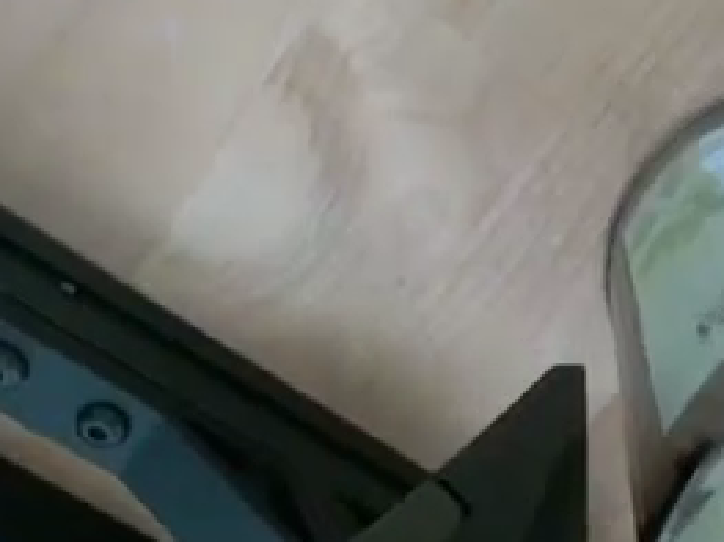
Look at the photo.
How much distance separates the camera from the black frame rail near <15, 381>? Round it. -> ~19 centimetres.
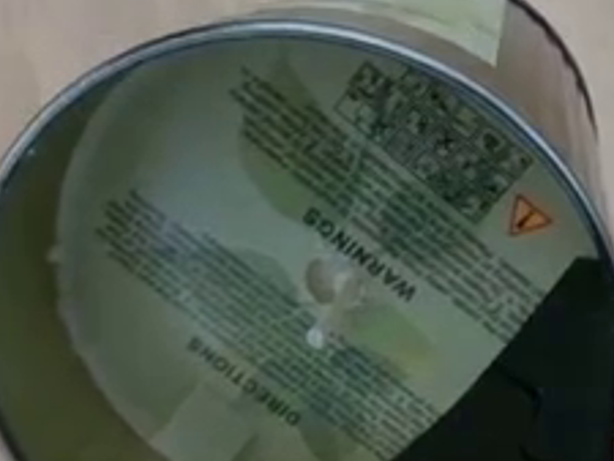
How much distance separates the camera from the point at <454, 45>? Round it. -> ~10 centimetres.
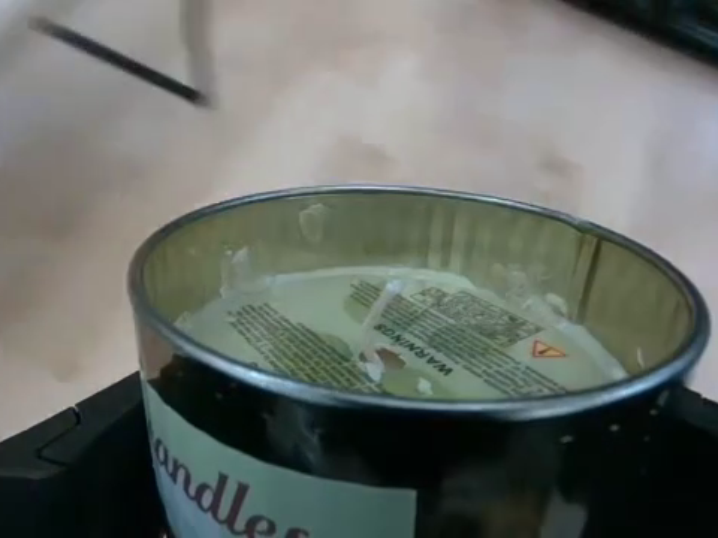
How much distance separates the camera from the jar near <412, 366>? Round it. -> ~10 centimetres.
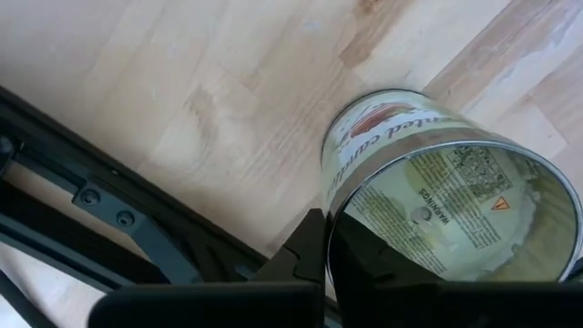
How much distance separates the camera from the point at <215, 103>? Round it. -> ~16 centimetres.
